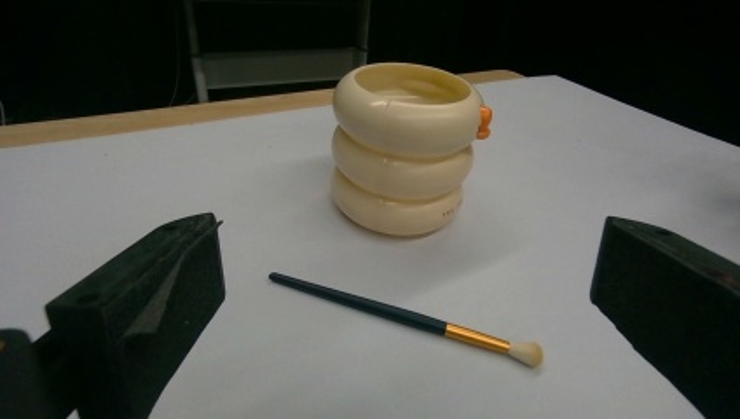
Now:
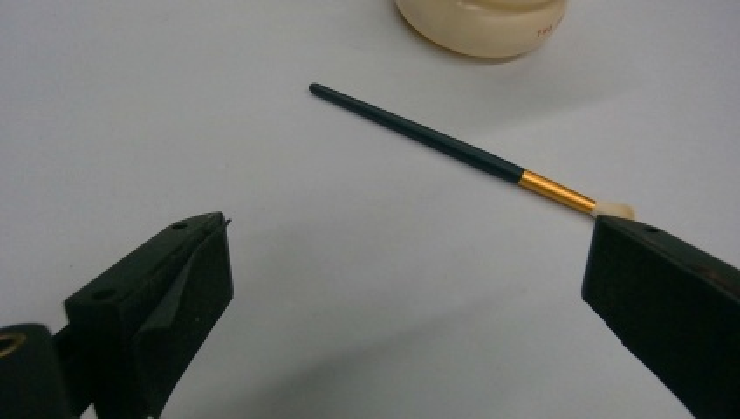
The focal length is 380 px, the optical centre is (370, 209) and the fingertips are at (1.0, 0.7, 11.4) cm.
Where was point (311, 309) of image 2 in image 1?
out of view
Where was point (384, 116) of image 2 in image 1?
[331, 293]
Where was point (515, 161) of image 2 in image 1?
[439, 317]
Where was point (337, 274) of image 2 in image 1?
out of view
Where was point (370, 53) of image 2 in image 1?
[318, 242]
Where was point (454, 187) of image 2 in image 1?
[392, 346]
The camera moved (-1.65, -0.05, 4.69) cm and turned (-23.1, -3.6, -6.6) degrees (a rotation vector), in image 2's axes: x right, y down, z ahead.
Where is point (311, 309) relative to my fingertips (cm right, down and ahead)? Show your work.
Same point in image 1: out of view, so can't triangulate
Depth ≈ 13.7 cm
Right of the camera = (x − centre x) × depth ÷ focal length = (311 − 370) × 13.7 ÷ 380 = -2.1 cm
Down from the camera = (y − centre y) × depth ÷ focal length = (309 − 209) × 13.7 ÷ 380 = 3.6 cm
Offset = (right, down, depth) − fingertips = (-2.1, 3.6, 13.7) − (1.0, 0.7, 11.4) = (-3.1, 2.9, 2.3) cm
Between the fingers? no
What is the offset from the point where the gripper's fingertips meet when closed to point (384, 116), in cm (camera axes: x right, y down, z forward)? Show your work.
Same point in image 1: (331, 293)
Lens distortion: small
Corrected for the turn = (331, 293) rotated by (23.1, 3.6, 6.6) degrees = (355, 134)
Parallax in x = 355 − 384 = -29 px
Pixels from centre = 355 − 370 = -15 px
Depth = (focal length × move right − pixels from centre × move ahead) ÷ parallax = (380 × (-1.65) − (-15) × 4.69) ÷ (-29) = (-627 − (-70.35)) ÷ (-29) = -556.65 ÷ (-29) = 19.2 cm
Right of the camera = (x − centre x) × depth ÷ focal length = (384 − 370) × 19.2 ÷ 380 = 0.7 cm
Down from the camera = (y − centre y) × depth ÷ focal length = (116 − 209) × 19.2 ÷ 380 = -4.7 cm
Offset = (right, down, depth) − fingertips = (0.7, -4.7, 19.2) − (1.0, 0.7, 11.4) = (-0.3, -5.4, 7.8) cm
Between the fingers? no
